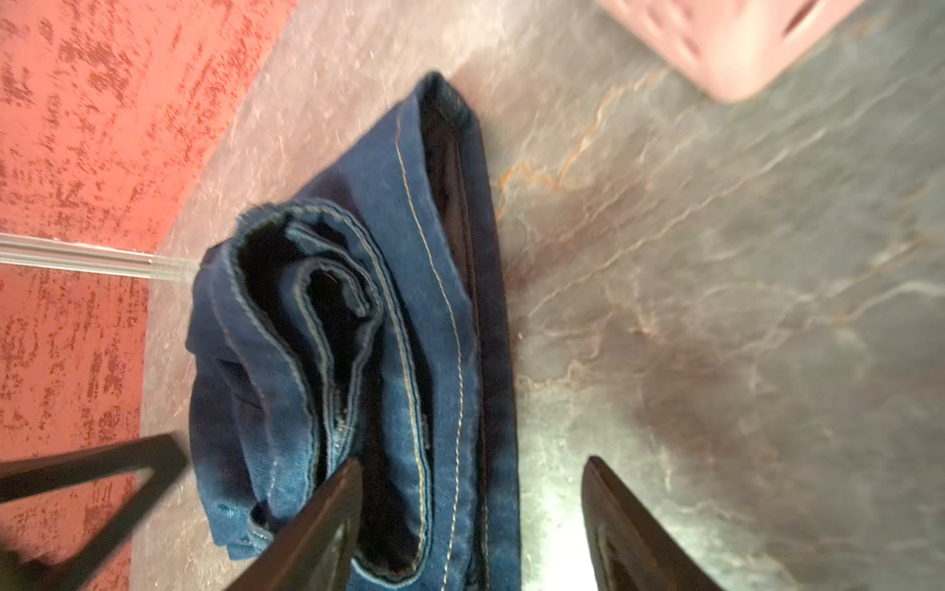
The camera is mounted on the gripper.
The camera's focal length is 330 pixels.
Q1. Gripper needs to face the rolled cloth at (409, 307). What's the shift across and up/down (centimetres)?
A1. left by 2.3 cm, up by 1.4 cm

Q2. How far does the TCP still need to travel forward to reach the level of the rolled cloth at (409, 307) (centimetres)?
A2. ~6.6 cm

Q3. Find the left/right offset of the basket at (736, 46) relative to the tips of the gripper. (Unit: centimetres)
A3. right by 6.5 cm

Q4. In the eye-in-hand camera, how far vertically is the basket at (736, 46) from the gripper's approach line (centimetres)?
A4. up by 10.0 cm

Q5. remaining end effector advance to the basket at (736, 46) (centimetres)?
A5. ~3.1 cm

